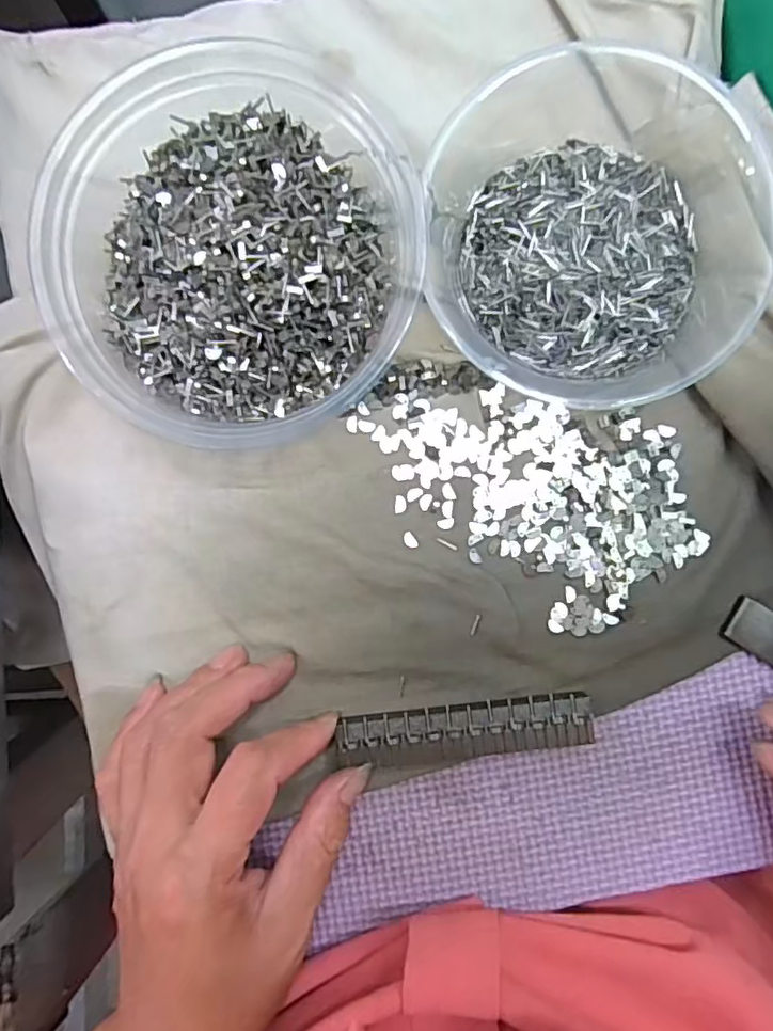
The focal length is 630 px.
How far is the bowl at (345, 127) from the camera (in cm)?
23.4
